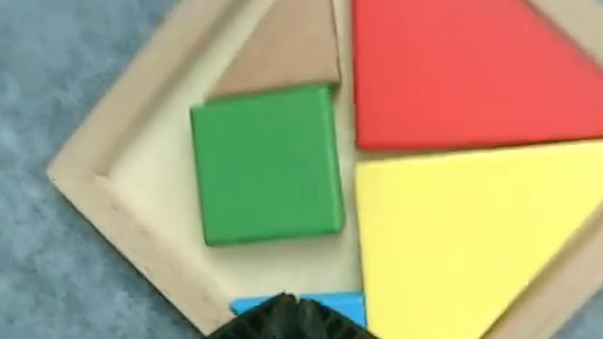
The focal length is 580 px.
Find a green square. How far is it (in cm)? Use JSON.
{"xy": [264, 146], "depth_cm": 14.0}
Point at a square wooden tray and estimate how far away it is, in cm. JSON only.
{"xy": [123, 168], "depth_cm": 15.3}
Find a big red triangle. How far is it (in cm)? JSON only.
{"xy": [460, 66], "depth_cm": 13.3}
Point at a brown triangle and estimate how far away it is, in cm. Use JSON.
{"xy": [290, 49], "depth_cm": 14.3}
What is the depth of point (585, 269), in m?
0.13
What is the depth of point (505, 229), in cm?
13.4
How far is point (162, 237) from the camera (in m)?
0.15
